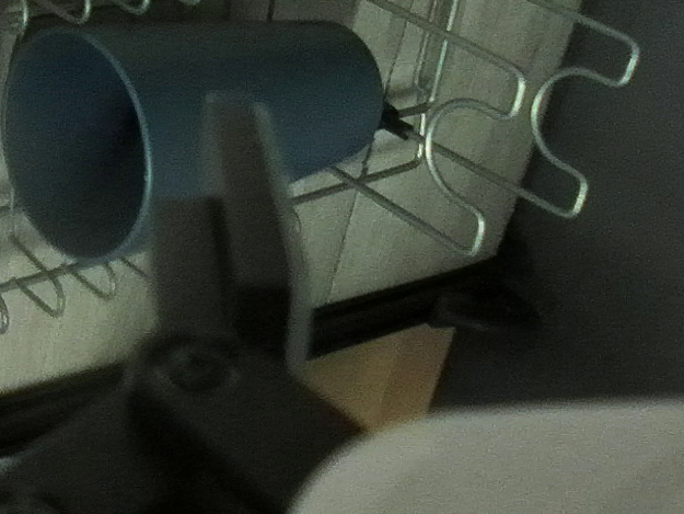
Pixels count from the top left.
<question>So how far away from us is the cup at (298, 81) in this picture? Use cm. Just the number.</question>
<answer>47.2</answer>
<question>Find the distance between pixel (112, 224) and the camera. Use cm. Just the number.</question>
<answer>45.4</answer>
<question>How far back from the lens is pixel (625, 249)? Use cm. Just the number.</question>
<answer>79.1</answer>
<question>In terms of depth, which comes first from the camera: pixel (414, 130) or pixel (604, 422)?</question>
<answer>pixel (604, 422)</answer>
